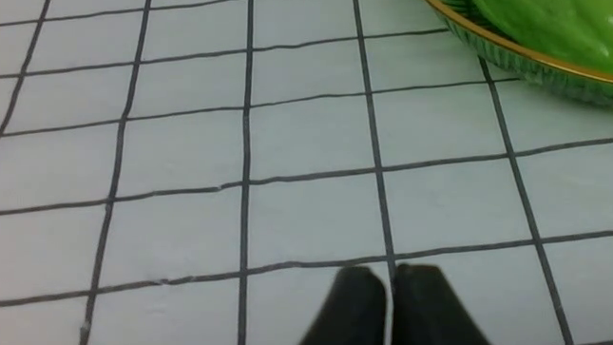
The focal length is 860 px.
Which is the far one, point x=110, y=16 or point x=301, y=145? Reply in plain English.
It would be point x=110, y=16.
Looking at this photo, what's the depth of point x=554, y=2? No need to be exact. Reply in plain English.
Maybe 29 centimetres.
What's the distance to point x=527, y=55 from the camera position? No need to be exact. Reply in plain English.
Roughly 28 centimetres.
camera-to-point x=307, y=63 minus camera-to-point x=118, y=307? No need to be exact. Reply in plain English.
7 centimetres farther.
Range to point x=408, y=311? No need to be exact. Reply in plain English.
10 centimetres, roughly.
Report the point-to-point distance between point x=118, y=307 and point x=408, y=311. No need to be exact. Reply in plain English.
About 19 centimetres apart.
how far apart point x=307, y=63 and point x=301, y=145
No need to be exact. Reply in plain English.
Around 5 centimetres.
